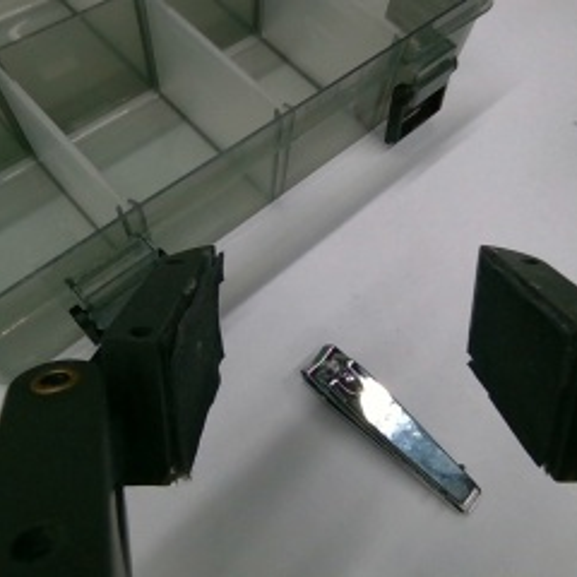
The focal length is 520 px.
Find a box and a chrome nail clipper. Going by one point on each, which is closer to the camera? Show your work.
Box: pixel (22, 155), depth ≈ 16.6 cm
Chrome nail clipper: pixel (390, 426), depth ≈ 14.0 cm
Depths: 14.0 < 16.6
Closer to the camera: chrome nail clipper
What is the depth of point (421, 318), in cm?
16.3
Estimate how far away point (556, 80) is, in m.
0.218
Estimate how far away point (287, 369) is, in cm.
15.1
